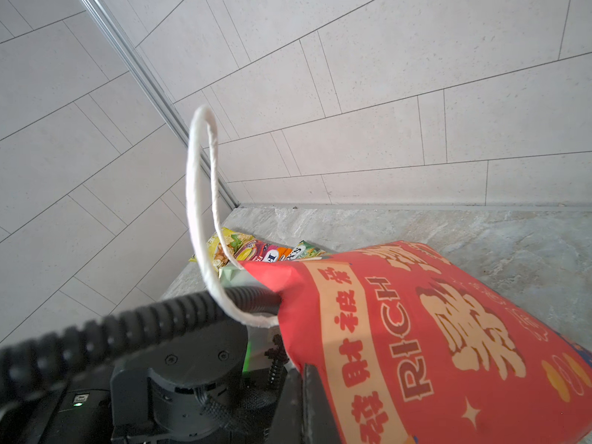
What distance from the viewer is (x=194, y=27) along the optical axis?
0.54 m

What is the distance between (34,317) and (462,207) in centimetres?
93.3

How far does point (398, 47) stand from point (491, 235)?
30.9 centimetres

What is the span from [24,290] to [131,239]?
0.23 meters

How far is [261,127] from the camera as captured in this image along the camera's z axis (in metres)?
0.62

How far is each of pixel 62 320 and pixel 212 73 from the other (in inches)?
25.64

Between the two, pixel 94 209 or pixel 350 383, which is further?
pixel 94 209

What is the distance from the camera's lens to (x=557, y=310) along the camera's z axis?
287mm

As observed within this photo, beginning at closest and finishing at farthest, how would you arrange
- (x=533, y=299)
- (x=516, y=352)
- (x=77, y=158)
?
(x=516, y=352) < (x=533, y=299) < (x=77, y=158)

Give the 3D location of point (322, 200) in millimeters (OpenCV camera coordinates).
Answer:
(72, -51, 682)

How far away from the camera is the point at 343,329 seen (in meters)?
0.12

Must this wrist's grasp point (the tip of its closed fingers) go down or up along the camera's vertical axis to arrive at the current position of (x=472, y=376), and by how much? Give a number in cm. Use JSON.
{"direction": "down", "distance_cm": 1.9}

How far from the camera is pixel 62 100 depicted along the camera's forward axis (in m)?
0.60

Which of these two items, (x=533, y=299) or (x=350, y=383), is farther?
(x=533, y=299)

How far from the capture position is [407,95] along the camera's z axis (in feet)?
1.35

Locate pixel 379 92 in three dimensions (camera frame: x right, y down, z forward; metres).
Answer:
(0.143, -0.205, 0.432)

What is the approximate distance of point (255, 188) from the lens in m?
0.81

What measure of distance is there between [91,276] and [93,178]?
23.0 centimetres

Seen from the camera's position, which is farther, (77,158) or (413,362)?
(77,158)

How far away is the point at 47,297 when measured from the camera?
58.7 centimetres

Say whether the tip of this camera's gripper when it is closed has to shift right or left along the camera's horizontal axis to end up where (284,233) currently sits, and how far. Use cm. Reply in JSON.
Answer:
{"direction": "left", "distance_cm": 3.3}

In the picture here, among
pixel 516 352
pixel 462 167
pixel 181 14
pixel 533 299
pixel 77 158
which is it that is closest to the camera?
pixel 516 352

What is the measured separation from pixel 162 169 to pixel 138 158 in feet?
0.21

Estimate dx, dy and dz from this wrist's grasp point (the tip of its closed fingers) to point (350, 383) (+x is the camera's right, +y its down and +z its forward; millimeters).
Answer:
(20, 11, 13)

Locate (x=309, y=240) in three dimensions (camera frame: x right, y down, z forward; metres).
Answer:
(0.032, 0.042, 0.584)

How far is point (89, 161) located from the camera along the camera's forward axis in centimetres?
63.6

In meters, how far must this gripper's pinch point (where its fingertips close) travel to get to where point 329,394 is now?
0.02
